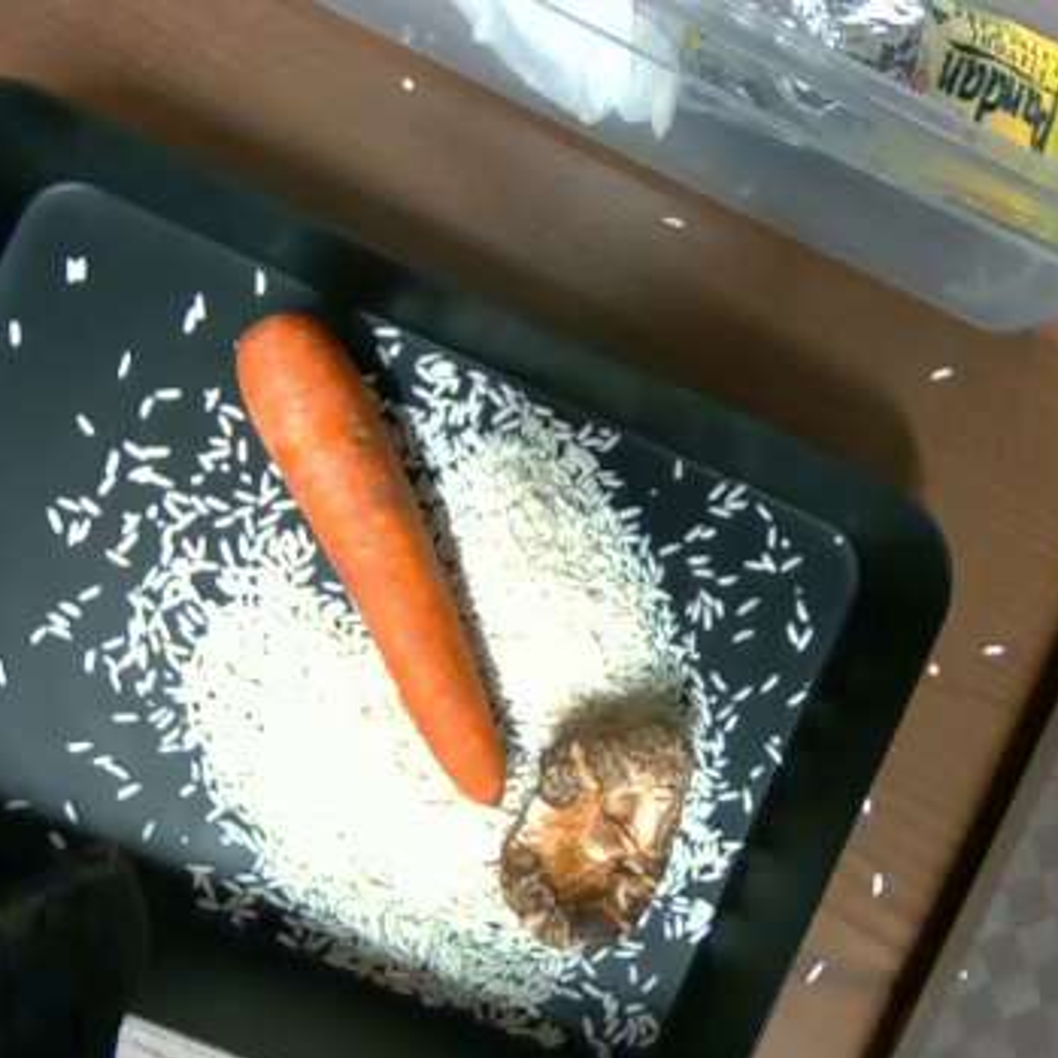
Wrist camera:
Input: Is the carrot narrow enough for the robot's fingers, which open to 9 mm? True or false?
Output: False.
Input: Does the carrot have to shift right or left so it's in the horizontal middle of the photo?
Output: right
